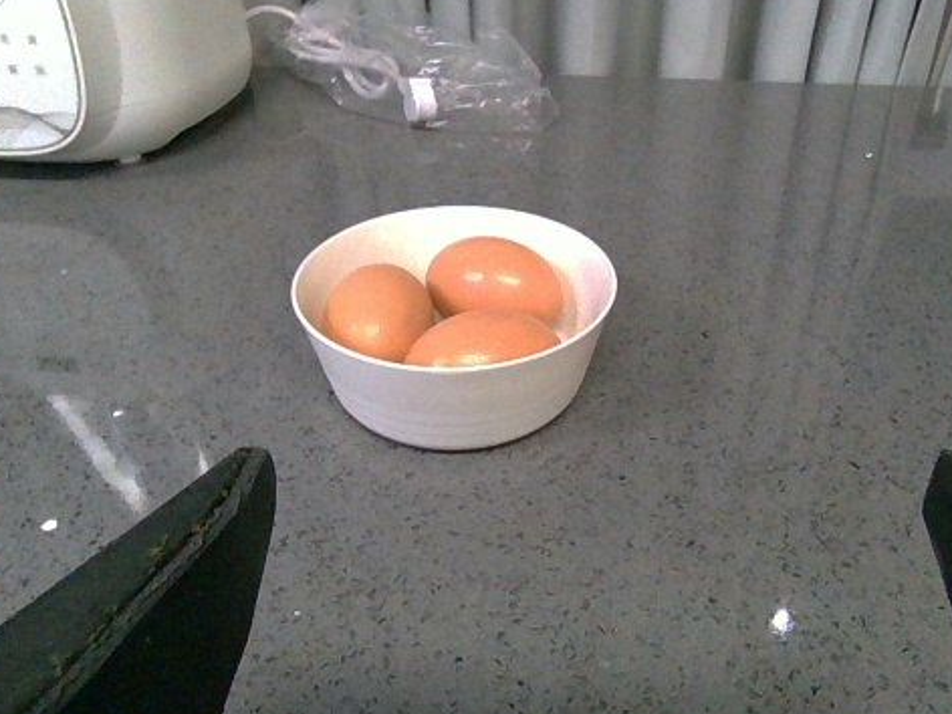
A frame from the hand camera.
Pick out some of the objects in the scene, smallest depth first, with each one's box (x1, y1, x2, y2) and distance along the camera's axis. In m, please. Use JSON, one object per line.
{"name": "white bowl", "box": [292, 206, 617, 452], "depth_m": 0.264}
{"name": "brown egg", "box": [405, 311, 559, 367], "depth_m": 0.271}
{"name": "brown egg", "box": [321, 264, 434, 361], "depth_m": 0.291}
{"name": "brown egg", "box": [426, 236, 563, 327], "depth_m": 0.320}

